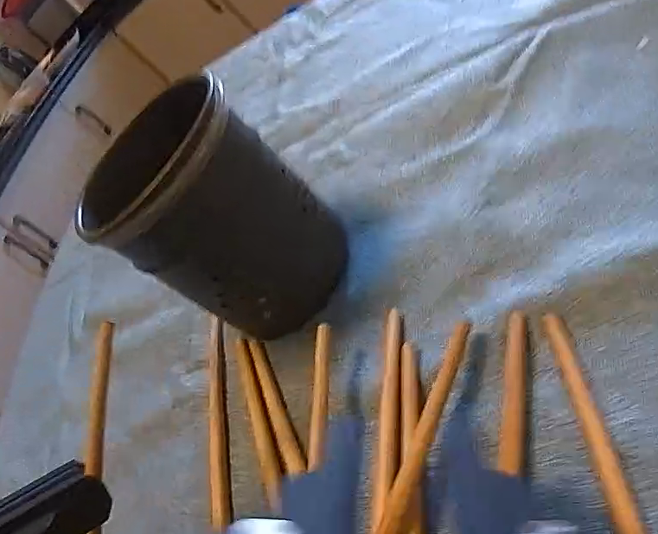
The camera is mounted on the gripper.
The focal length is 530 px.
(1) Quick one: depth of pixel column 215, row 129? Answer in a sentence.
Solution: The camera is separated from pixel column 215, row 129 by 7.1 in.
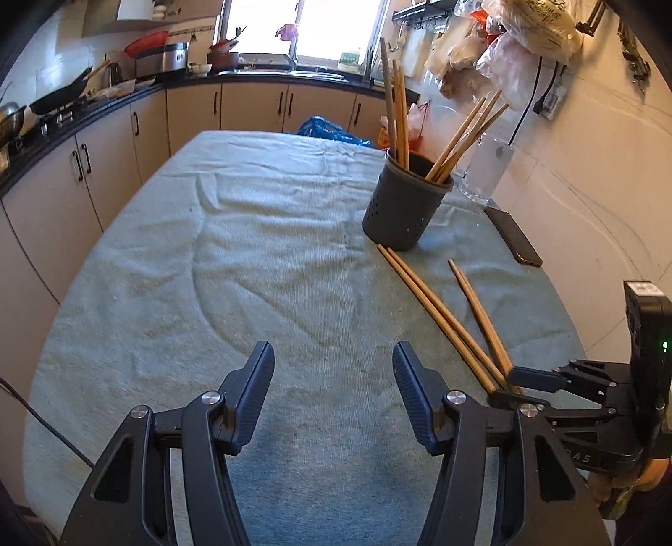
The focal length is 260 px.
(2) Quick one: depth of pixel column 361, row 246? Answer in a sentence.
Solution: The camera is separated from pixel column 361, row 246 by 11.6 in.
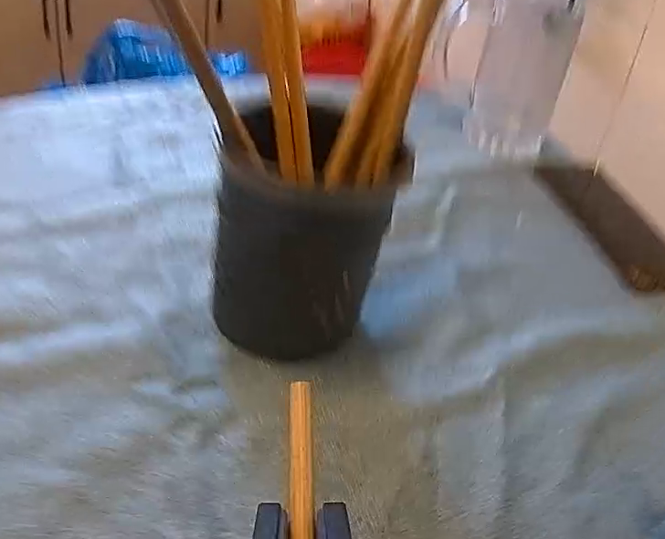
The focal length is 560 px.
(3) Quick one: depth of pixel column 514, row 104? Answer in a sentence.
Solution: The camera is separated from pixel column 514, row 104 by 18.9 in.
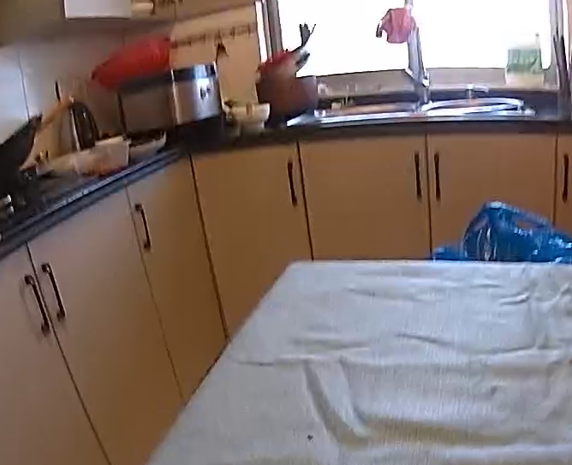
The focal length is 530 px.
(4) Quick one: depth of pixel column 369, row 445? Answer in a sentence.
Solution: The camera is separated from pixel column 369, row 445 by 13.0 in.
